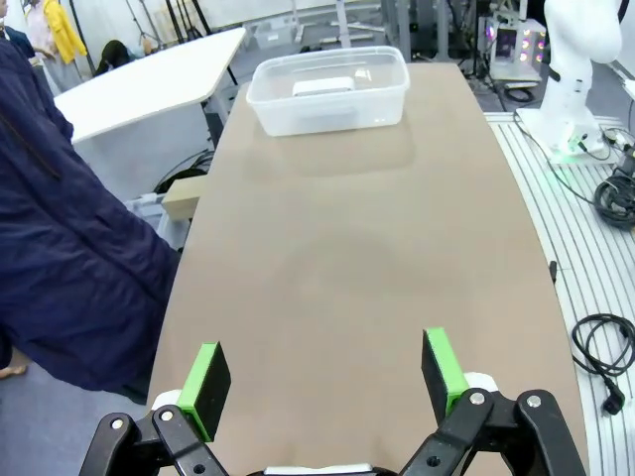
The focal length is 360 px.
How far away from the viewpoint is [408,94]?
0.79 meters

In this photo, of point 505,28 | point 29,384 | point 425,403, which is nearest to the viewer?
point 425,403

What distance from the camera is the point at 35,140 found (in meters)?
0.39

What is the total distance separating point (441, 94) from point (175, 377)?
0.80 meters

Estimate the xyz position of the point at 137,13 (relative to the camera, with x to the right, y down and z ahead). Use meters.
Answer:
(-1.975, -2.485, 2.968)

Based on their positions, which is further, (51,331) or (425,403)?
(51,331)

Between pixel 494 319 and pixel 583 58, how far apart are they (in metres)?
0.64

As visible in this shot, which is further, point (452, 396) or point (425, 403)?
point (425, 403)

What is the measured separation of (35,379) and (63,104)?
4.904 ft

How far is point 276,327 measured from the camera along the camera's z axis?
1.631 ft

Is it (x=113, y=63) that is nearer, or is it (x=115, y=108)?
(x=115, y=108)

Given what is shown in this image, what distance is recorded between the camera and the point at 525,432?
0.08 m

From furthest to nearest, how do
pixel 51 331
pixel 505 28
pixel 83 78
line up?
1. pixel 83 78
2. pixel 505 28
3. pixel 51 331

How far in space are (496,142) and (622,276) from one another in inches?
15.78

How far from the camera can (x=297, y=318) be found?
500 millimetres

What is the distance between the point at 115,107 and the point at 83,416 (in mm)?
1421

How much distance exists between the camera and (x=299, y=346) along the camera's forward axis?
0.47 m

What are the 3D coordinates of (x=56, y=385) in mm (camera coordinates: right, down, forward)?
(-1419, 759, 1456)

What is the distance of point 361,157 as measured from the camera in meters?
0.68

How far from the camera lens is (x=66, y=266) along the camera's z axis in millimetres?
452

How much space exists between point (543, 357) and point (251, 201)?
54.2 centimetres

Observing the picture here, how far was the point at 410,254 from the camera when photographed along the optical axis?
532 millimetres

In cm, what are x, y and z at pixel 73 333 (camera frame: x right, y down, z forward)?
(-39.9, 14.6, 47.6)
